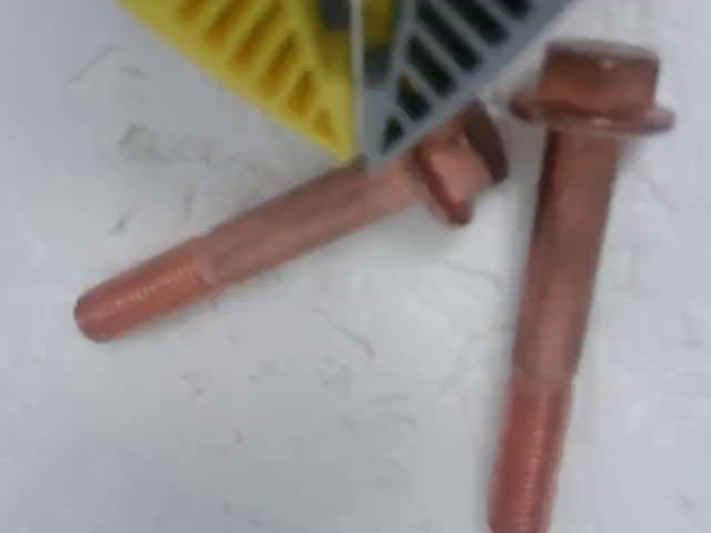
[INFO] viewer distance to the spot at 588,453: 14 centimetres
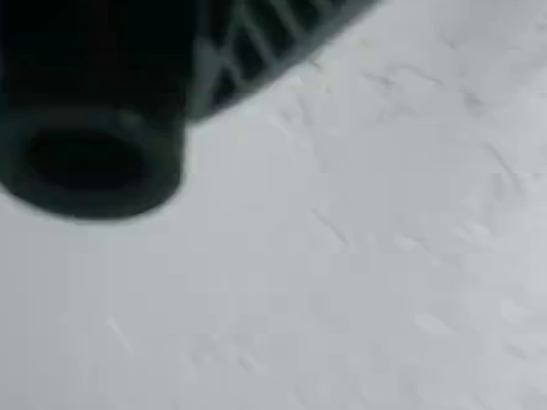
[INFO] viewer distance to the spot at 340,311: 27 centimetres
